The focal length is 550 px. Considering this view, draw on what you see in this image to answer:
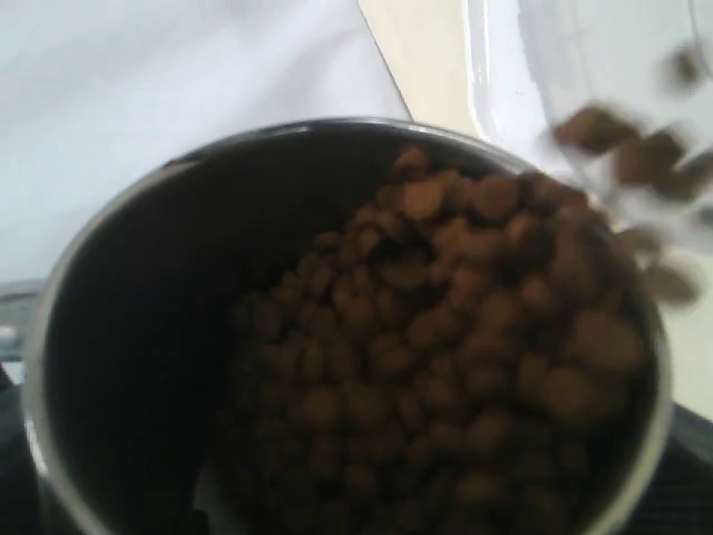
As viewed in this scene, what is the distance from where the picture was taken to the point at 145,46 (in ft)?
1.457

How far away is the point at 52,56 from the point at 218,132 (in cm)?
13.3

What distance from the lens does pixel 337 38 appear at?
0.493 meters

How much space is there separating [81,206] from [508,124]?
322mm

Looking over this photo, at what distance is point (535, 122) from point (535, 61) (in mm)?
40

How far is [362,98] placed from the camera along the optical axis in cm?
49.6

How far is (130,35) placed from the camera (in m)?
0.442

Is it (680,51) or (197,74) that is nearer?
(680,51)

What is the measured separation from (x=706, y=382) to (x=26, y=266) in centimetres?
46.6

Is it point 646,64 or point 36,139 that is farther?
point 36,139

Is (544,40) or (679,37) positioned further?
(544,40)

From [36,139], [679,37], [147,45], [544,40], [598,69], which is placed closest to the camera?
[679,37]

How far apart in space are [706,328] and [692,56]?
6.19 inches

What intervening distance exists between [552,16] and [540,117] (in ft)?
0.216

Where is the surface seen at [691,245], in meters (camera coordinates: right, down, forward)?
(0.182, 0.002, 0.300)

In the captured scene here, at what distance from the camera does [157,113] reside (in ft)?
1.446

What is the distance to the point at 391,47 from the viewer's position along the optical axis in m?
0.490

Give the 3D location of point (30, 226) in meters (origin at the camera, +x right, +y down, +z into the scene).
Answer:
(-0.239, -0.011, 0.409)

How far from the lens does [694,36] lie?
0.248 metres

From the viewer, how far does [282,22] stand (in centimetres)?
47.9

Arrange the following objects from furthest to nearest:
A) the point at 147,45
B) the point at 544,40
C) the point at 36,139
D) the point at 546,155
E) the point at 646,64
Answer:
the point at 147,45 > the point at 36,139 > the point at 546,155 > the point at 544,40 > the point at 646,64

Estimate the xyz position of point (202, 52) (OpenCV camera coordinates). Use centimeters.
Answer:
(-12.6, -15.6, 45.6)

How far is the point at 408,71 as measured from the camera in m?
0.483
